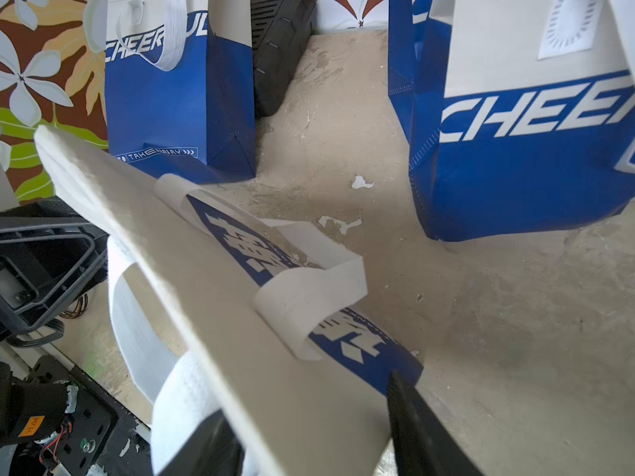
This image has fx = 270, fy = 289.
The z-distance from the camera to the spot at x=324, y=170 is 41 cm.
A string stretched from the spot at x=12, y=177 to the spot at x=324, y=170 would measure 59 cm.
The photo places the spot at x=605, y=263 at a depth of 26 cm.
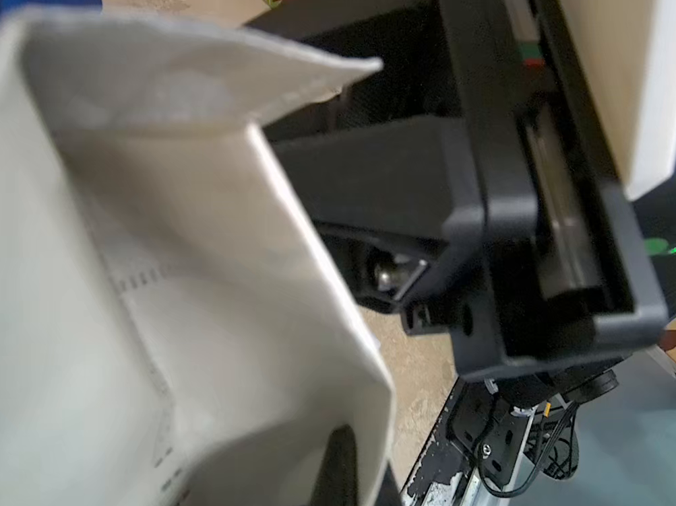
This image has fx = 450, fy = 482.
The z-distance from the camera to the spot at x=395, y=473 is 41 cm.
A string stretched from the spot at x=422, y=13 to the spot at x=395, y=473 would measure 39 cm.
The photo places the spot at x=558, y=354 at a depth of 8 cm.
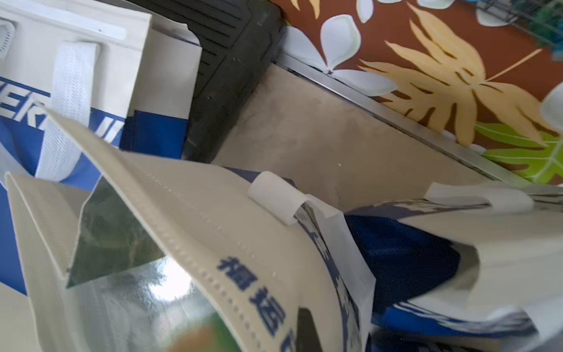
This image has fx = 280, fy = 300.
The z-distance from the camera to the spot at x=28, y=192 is 13 cm.
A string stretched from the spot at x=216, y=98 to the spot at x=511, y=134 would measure 41 cm.
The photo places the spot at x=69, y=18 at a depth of 24 cm.
